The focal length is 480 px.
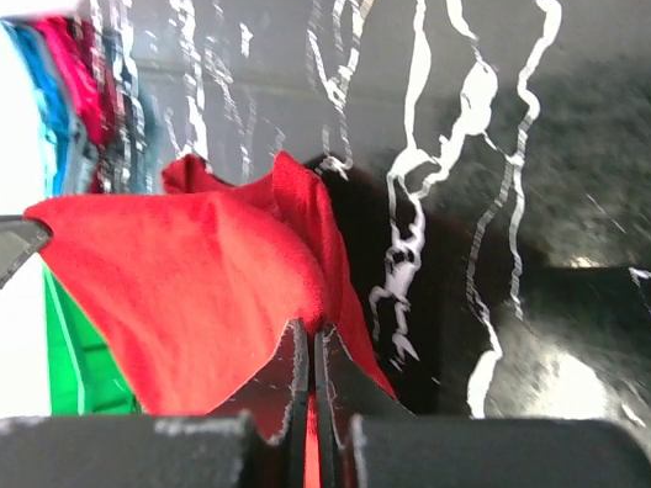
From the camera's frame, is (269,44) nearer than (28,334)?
Yes

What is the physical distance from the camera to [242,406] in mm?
81

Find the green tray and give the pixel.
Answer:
(73, 361)

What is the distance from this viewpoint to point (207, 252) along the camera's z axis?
0.22 m

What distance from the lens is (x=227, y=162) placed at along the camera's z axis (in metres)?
0.30

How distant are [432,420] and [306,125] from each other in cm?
21.0

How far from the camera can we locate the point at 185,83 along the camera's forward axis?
342mm

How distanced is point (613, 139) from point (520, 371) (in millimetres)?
73

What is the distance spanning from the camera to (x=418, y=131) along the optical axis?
0.581ft

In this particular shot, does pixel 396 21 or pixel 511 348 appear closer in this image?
pixel 511 348

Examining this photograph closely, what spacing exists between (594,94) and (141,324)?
0.751ft

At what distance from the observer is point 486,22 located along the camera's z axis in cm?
15.1

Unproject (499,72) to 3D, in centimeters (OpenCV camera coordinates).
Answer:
(5.3, -5.2, 14.9)

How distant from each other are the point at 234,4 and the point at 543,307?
23.3 cm

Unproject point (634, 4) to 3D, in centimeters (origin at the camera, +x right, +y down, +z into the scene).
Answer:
(7.4, -5.8, 11.9)

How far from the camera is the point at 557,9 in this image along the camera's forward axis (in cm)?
13.4

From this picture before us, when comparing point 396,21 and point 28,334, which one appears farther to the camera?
point 28,334

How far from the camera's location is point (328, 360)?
0.11 m
